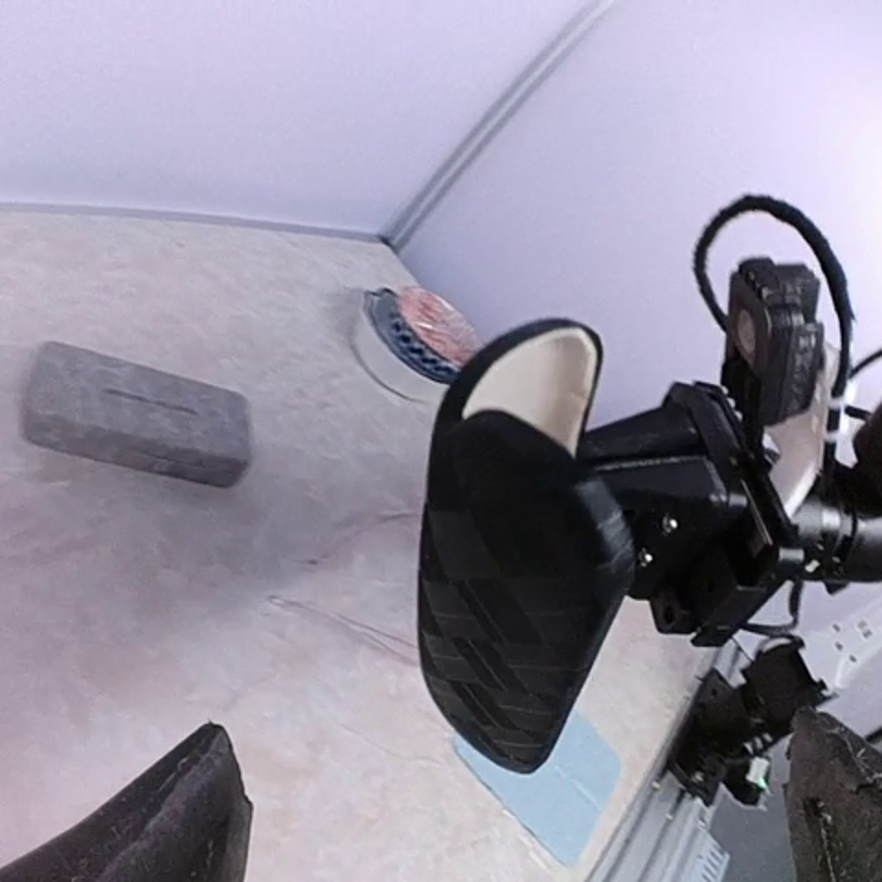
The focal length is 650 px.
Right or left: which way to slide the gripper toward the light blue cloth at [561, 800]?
It's right for the light blue cloth at [561, 800].
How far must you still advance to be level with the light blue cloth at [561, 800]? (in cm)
Approx. 21.6 centimetres.
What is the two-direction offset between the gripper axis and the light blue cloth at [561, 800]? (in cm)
Move the gripper 4.1 centimetres right and 35.3 centimetres down.
